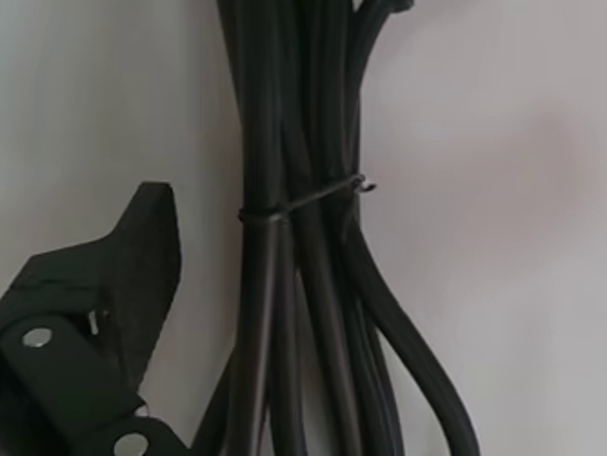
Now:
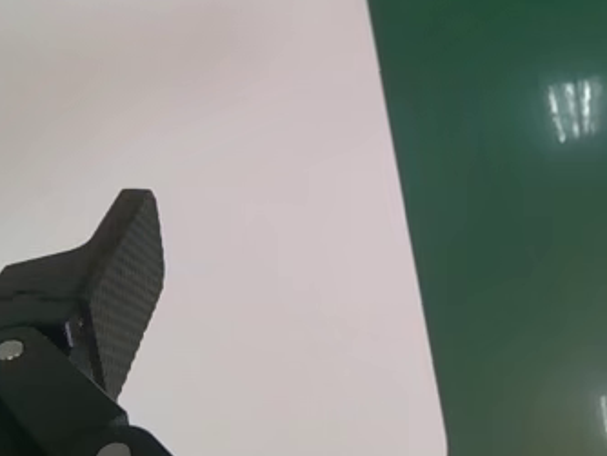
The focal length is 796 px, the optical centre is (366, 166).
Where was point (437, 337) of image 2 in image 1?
out of view
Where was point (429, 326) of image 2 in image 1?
out of view
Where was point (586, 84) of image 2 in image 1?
out of view
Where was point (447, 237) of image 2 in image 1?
out of view
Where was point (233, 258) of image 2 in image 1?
out of view
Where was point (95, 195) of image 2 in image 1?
out of view
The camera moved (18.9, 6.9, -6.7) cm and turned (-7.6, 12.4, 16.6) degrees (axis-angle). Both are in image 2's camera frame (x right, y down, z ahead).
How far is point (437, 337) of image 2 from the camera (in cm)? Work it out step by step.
Same point in image 1: out of view, so can't triangulate
Depth ≈ 44.1 cm
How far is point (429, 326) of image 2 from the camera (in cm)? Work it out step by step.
Same point in image 1: out of view, so can't triangulate
Depth ≈ 43.7 cm
